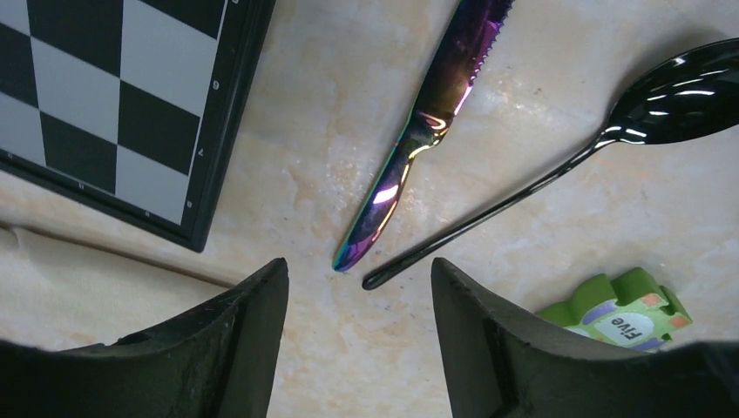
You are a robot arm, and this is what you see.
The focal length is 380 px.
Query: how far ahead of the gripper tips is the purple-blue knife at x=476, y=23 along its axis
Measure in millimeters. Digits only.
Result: 67
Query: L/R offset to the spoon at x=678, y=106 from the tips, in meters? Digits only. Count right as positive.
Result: 0.119
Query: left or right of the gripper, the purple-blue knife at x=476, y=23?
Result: right
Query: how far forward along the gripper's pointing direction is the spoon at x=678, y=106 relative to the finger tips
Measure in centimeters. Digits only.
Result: 3.8
